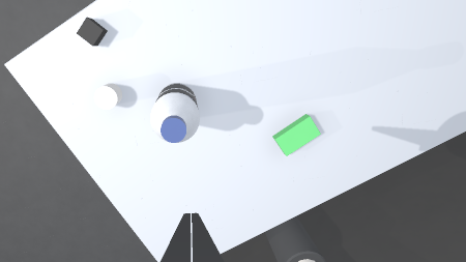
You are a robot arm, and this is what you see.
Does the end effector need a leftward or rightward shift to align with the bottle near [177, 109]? Hmm, left.
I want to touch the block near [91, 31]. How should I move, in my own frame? To get to the block near [91, 31]: 0.146 m left, 0.105 m up and 0.348 m forward.
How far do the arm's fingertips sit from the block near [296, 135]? 0.411 m from the fingertips.
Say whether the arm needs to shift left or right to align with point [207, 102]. It's right for point [207, 102].
